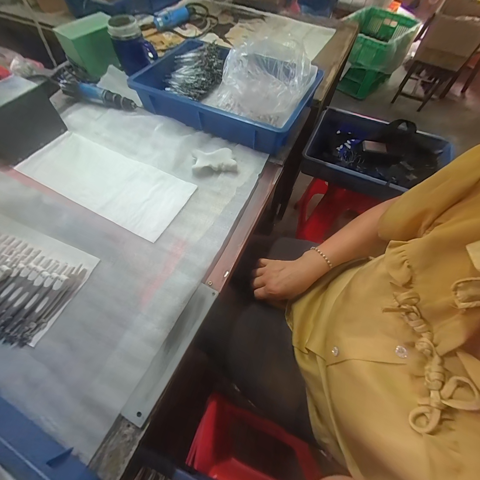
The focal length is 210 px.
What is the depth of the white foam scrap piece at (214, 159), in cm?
48.6
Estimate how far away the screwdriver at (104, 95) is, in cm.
58.1
